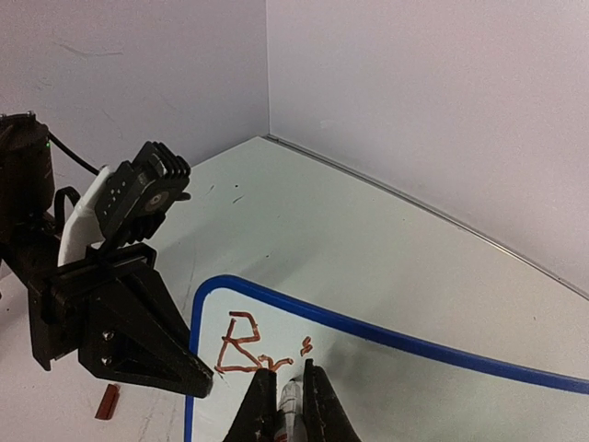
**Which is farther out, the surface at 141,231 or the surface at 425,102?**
surface at 425,102

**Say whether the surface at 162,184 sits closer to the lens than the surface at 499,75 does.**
yes

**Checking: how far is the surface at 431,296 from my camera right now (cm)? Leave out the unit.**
36.8

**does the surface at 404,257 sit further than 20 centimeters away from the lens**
yes

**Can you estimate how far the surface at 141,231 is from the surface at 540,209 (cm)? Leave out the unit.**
51.5

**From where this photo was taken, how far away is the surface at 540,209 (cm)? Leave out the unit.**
37.9

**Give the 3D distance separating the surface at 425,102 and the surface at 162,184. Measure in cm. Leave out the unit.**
44.6

